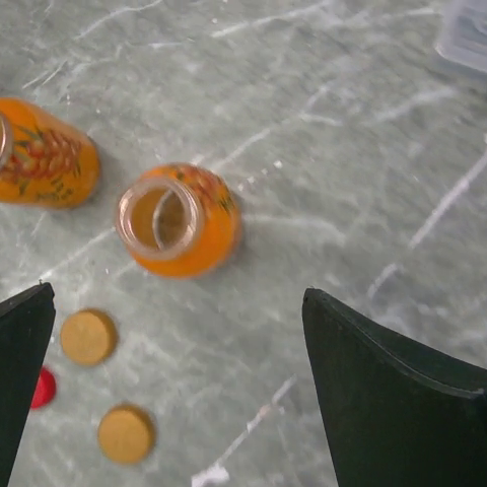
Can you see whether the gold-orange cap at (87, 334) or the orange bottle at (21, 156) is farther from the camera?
gold-orange cap

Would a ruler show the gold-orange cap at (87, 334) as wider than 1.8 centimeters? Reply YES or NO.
YES

